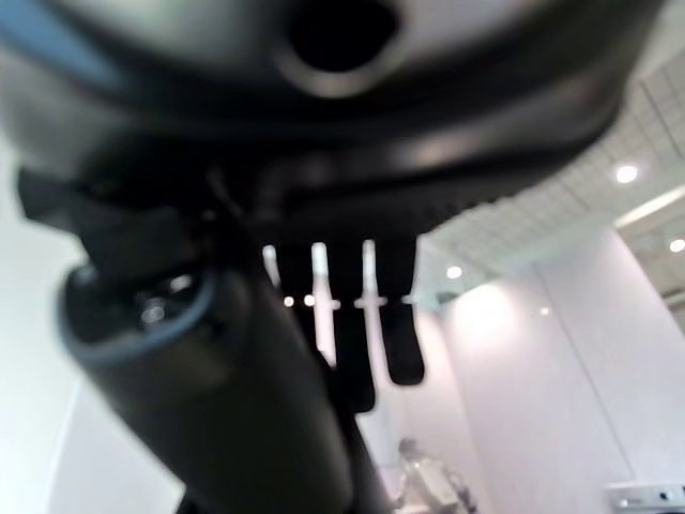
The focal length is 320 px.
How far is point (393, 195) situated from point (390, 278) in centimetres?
7.0

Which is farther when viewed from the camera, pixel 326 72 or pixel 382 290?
pixel 382 290

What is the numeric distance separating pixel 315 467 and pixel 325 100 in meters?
0.074

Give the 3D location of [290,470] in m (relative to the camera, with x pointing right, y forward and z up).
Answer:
(-0.011, 0.070, -0.044)

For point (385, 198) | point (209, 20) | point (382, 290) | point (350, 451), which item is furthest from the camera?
point (382, 290)

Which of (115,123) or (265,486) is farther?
(265,486)

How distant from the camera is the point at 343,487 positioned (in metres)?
0.082

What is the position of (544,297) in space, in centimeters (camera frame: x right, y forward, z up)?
(104.1, 166.4, -15.0)

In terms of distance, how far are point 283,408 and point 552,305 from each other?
190.8 cm

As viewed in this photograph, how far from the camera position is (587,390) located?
1475 mm

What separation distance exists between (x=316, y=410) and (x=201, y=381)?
2.9 centimetres

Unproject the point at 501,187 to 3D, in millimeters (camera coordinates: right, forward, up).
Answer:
(31, 62, 15)

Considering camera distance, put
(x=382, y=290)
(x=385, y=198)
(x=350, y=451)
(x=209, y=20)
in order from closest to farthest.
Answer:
(x=209, y=20) < (x=385, y=198) < (x=350, y=451) < (x=382, y=290)

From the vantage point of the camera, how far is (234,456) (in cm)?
6.3

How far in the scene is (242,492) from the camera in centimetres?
6.7

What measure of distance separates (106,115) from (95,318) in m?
0.032

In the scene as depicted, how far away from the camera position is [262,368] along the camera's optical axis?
0.199 feet

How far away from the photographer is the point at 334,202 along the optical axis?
0.060 m

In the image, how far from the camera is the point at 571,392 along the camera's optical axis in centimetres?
150.7

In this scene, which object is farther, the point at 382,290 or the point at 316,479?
the point at 382,290

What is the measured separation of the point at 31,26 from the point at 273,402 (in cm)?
6.6

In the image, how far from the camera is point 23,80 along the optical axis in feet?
0.139

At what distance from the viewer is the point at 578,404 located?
58.27 inches
